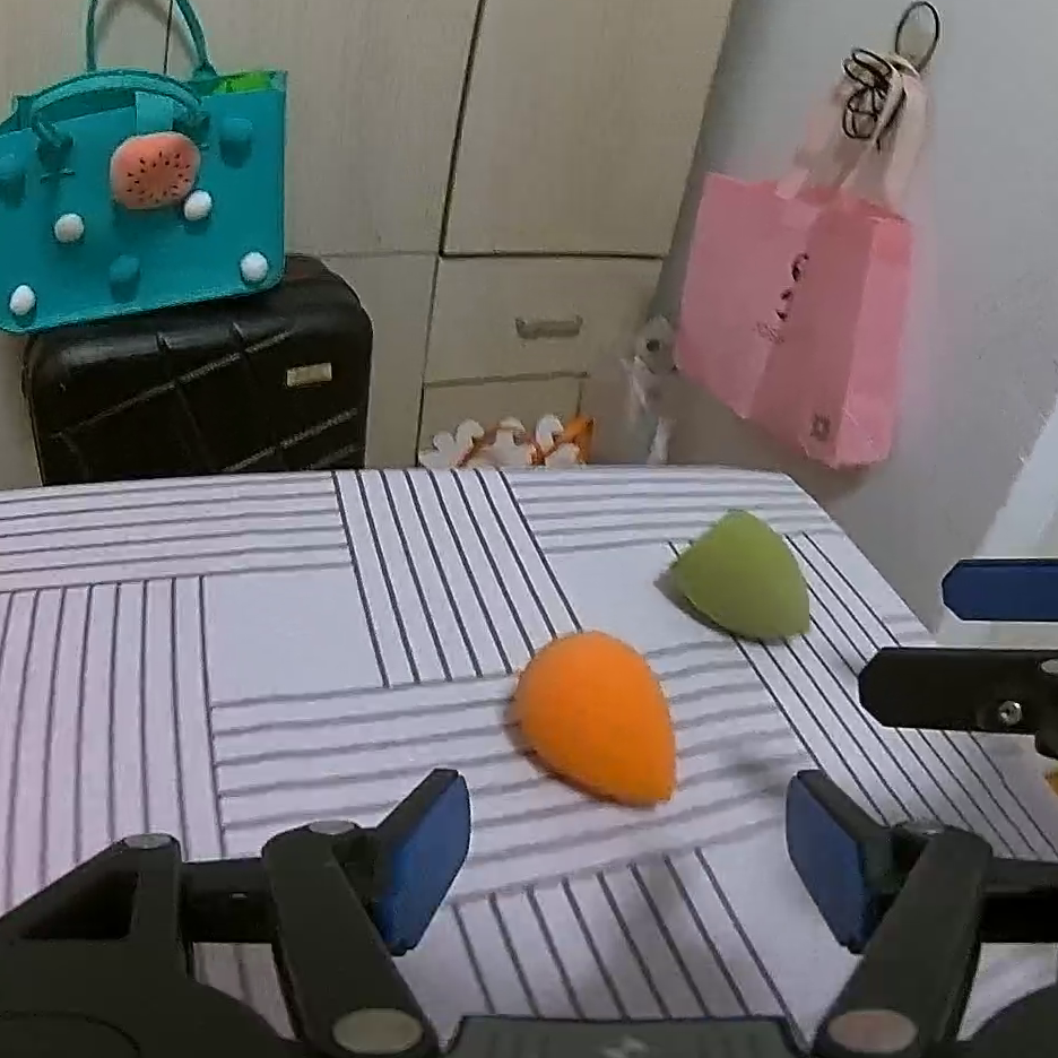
**Question:** From the camera's view, to reach the pink bag at (795,297), which way must the black suitcase at (261,380) travel horizontally?
**Answer:** right

**Question:** width of the orange sponge at (588,701) less than 8.5cm?
**Answer:** yep

**Question:** in this photo, which way does the green sponge at (738,573) have to slide to end up at the black suitcase at (261,380): right or left?
**Answer:** left

**Question:** The orange sponge at (588,701) is where the black suitcase at (261,380) has to end up. Which way does it move, left or right?
**Answer:** right

